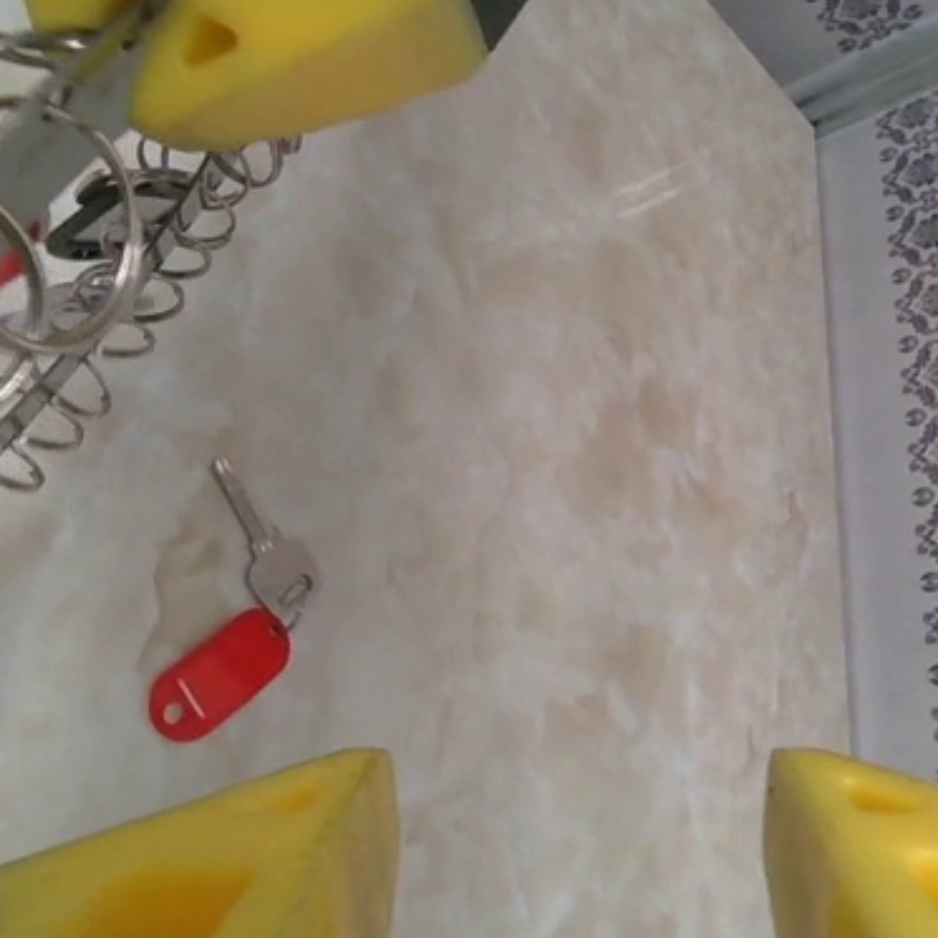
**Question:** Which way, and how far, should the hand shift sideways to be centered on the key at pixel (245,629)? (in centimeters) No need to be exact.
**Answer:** From here, 10 centimeters to the left.

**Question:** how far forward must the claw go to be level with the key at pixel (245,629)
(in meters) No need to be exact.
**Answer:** That'd be 0.17 meters.

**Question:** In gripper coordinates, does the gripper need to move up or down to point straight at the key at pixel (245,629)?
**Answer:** The gripper should go down.

